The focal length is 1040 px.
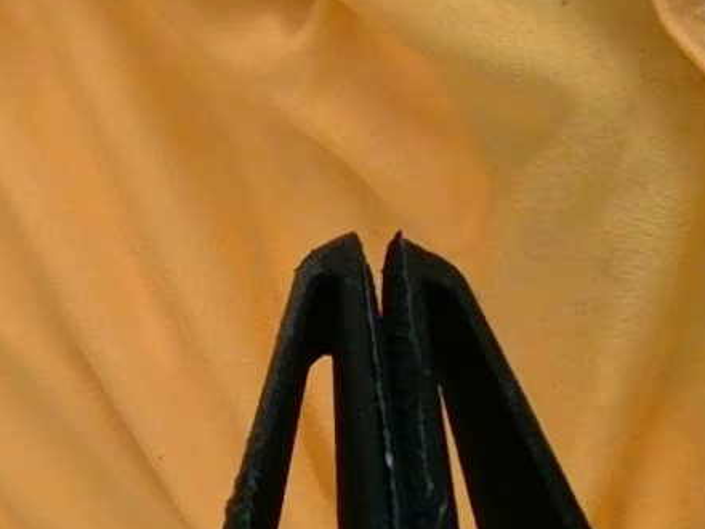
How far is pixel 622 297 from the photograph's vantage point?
188mm

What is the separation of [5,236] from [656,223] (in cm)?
14.8

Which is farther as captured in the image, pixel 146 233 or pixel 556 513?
pixel 146 233

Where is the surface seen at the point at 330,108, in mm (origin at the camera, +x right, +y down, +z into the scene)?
(-5, -31, 204)

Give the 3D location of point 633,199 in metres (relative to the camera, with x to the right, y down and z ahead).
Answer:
(0.048, -0.011, 0.183)

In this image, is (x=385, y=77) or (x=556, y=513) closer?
(x=556, y=513)

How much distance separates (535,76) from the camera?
0.596 feet

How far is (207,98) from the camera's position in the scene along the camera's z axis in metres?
0.220

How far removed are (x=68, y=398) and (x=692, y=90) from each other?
15.8 centimetres

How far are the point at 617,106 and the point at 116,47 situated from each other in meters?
0.107

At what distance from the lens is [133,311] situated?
0.233m

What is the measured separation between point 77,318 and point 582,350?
114 mm

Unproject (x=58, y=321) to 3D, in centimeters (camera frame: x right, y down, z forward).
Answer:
(-7.1, 1.3, 24.4)

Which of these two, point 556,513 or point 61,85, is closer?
point 556,513

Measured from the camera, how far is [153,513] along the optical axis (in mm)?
254

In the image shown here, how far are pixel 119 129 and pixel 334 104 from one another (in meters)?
0.051

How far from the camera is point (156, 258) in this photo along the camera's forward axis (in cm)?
22.7

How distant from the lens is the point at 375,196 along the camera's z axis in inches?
8.38

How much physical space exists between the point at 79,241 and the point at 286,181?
5.2cm

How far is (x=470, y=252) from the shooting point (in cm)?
20.6

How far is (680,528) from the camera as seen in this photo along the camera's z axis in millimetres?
202
